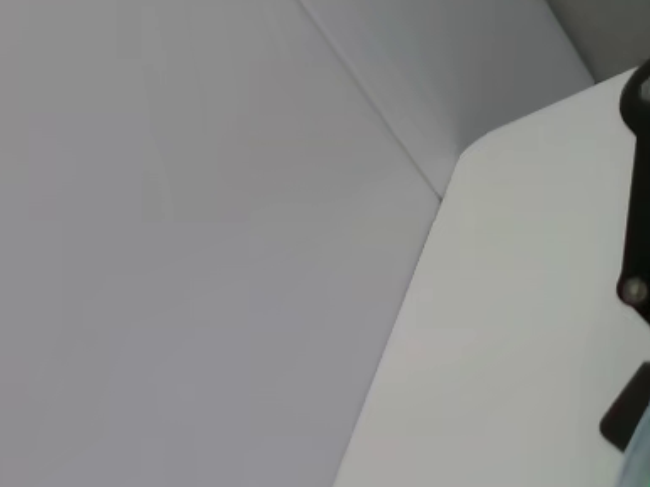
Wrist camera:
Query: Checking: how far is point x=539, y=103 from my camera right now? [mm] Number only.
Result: 904
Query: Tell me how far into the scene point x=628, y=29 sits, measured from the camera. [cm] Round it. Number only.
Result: 94
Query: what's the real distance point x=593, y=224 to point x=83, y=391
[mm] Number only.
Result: 293
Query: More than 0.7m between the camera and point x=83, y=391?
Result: No
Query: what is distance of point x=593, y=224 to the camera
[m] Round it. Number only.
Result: 0.57
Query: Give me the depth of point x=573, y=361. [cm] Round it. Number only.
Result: 48
